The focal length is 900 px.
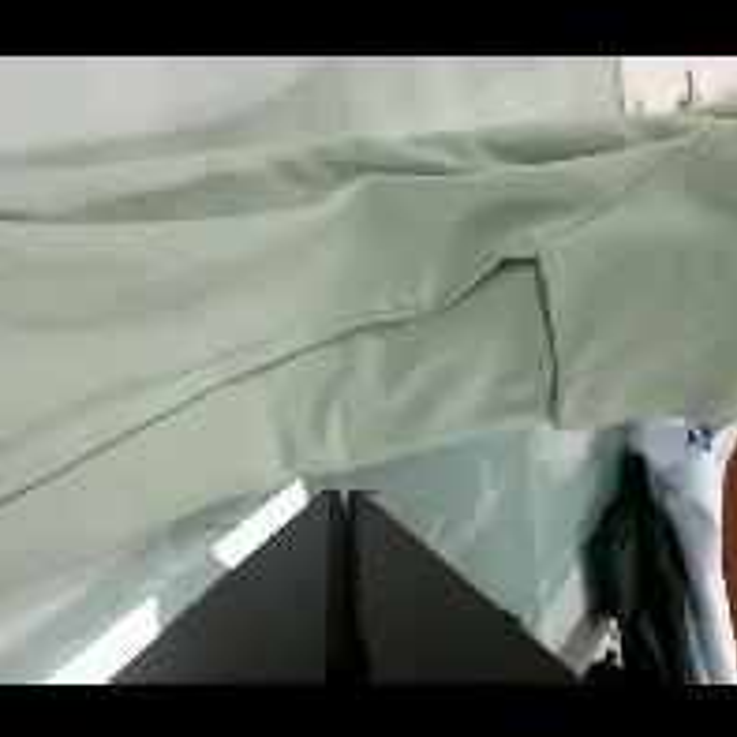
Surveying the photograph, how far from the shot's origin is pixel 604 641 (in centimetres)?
74.2

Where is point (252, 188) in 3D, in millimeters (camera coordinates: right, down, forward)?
(-49, -76, 383)

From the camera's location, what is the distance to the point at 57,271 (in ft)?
1.011

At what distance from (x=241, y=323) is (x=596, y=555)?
1.489 feet

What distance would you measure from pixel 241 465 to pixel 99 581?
3.14 inches

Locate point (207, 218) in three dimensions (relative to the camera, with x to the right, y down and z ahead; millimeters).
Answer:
(-65, -60, 362)

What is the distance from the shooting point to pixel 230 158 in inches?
14.78

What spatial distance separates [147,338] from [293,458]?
0.326 feet

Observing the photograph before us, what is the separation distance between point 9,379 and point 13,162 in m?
0.072

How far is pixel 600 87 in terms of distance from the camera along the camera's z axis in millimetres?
695

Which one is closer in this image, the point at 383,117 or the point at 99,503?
the point at 99,503

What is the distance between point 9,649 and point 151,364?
11.3 cm

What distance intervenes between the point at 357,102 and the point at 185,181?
4.97 inches

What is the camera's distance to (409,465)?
498 millimetres

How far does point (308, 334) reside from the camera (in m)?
0.403

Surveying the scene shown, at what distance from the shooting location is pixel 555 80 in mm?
628

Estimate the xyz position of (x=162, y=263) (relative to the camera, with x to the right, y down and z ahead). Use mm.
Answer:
(-77, -39, 338)

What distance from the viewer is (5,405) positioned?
0.298 m

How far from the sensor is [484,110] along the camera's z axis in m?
0.550

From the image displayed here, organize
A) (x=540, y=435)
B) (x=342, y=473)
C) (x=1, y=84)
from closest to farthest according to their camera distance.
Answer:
(x=1, y=84), (x=342, y=473), (x=540, y=435)

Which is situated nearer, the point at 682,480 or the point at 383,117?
the point at 383,117

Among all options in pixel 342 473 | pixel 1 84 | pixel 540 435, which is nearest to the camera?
pixel 1 84

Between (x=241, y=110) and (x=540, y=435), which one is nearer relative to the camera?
(x=241, y=110)
